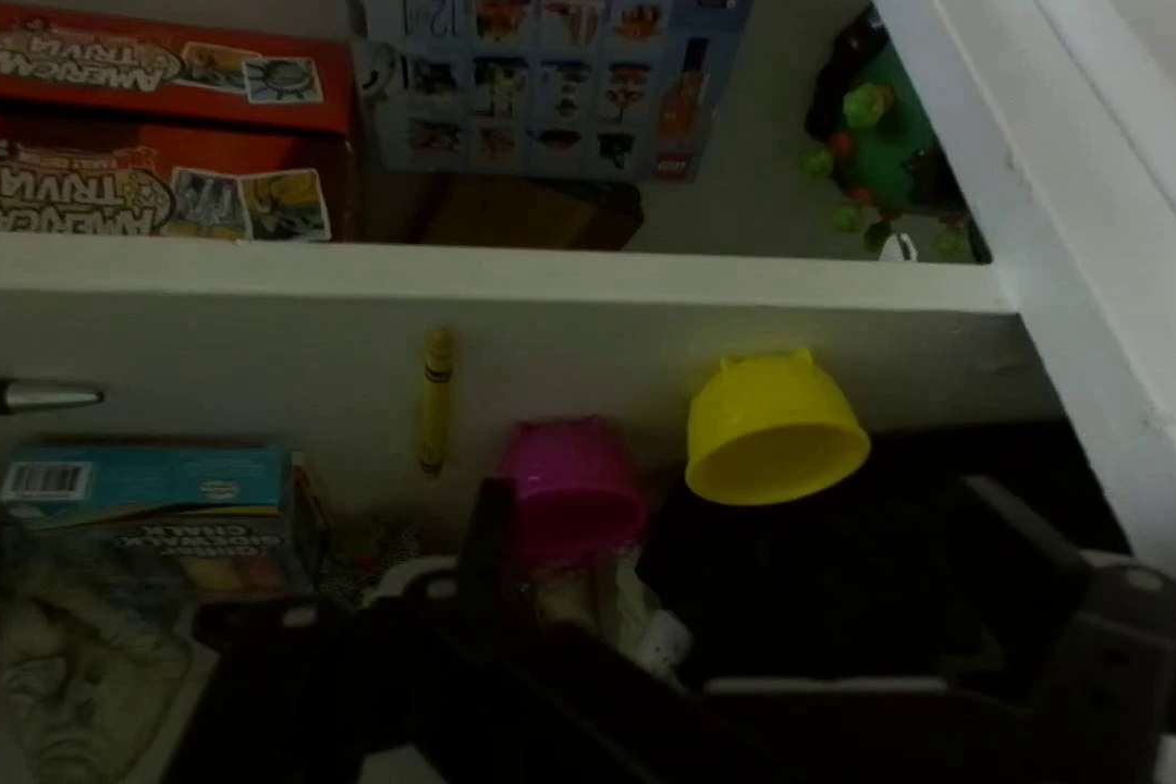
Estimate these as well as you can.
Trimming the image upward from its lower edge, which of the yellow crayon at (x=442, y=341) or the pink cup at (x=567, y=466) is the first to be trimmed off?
The pink cup
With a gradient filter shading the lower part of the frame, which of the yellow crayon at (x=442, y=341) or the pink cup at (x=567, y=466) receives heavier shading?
The pink cup
